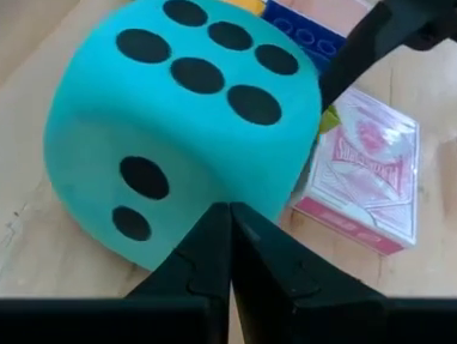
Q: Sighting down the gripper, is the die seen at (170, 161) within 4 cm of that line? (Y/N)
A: Y
